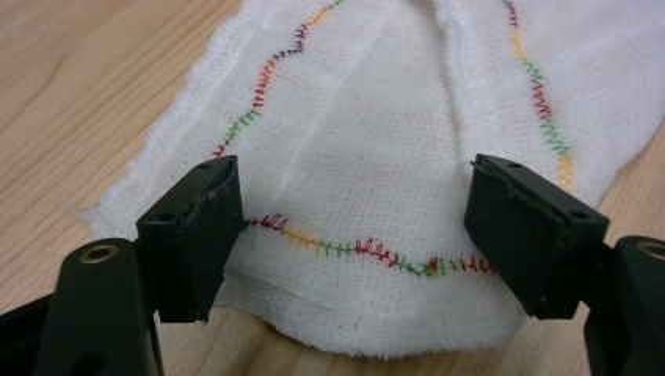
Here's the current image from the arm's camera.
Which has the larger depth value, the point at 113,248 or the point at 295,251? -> point at 295,251
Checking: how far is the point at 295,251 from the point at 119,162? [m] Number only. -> 0.069
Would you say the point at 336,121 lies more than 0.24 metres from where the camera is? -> no
